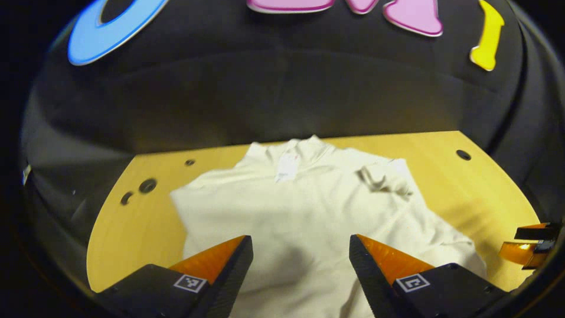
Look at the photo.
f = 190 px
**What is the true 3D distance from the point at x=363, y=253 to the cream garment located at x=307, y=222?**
6.6 inches

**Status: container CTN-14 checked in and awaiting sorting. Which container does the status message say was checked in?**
CTN-14

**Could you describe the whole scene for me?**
A rumpled cream-coloured piece of fabric lies on a light wooden surface with a few dark round spots or holes. Behind it is a black backdrop with colourful, letter-like shapes in blue, pink and yellow near the top. Two orange and black gripper fingers with square markers reach in from the bottom.

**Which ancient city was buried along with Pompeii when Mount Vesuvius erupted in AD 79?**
Herculaneum

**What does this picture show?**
It shows a crumpled cream cloth on a light wooden table in front of a black backdrop, with orange and black gripper fingers in the foreground.

